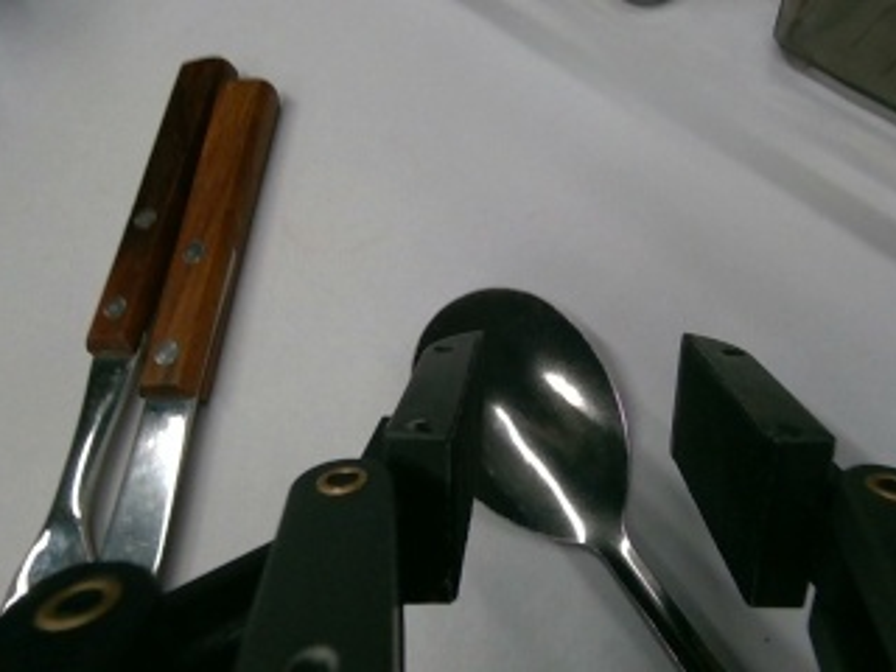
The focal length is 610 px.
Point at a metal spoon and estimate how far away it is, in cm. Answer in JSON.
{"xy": [553, 483], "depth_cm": 9.5}
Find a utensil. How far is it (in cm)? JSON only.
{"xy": [60, 550], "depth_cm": 12.6}
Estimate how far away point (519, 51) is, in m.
0.171
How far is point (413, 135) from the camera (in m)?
0.164
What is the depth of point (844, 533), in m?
0.060
